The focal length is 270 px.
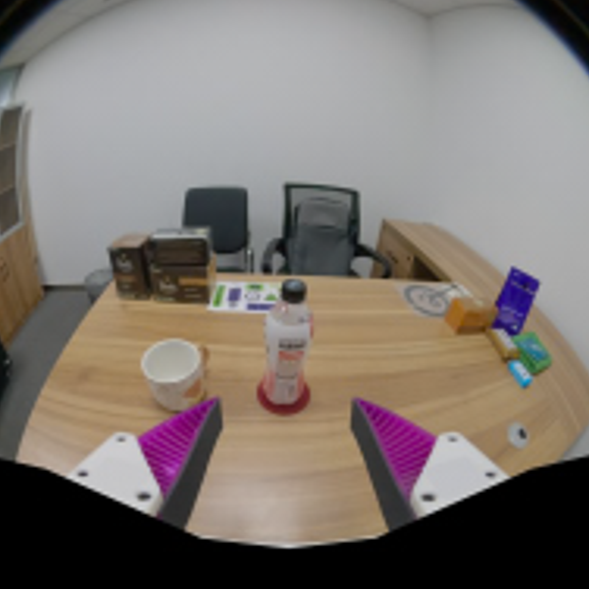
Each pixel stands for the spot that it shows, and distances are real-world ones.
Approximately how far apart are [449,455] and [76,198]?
7.646 ft

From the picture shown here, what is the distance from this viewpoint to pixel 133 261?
1.856 feet

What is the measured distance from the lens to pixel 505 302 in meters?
0.621

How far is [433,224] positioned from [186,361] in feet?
6.047

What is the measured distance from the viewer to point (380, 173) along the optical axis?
171.6 centimetres

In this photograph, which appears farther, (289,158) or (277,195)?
(277,195)

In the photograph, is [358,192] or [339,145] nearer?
[358,192]

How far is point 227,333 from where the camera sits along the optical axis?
0.561 metres

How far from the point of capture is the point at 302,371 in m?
0.385

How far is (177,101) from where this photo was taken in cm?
129.3

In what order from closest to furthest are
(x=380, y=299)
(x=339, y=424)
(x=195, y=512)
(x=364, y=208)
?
(x=195, y=512) → (x=339, y=424) → (x=380, y=299) → (x=364, y=208)

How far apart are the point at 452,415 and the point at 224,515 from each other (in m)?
0.421

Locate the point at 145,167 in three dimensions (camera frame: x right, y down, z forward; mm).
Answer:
(-986, -854, 1486)

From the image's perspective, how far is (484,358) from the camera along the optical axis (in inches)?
21.60

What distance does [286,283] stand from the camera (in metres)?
0.321

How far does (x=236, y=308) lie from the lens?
25.11 inches

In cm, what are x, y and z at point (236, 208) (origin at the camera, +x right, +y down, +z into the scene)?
(-32.6, -49.0, 147.8)

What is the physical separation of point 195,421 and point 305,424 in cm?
31.5

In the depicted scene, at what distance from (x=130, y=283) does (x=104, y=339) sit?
167 mm

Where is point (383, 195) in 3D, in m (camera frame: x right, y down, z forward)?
(0.638, -0.705, 1.797)

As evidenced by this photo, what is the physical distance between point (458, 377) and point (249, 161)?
5.355ft

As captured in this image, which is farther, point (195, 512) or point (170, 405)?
point (170, 405)

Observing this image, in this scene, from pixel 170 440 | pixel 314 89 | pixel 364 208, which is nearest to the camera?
pixel 170 440
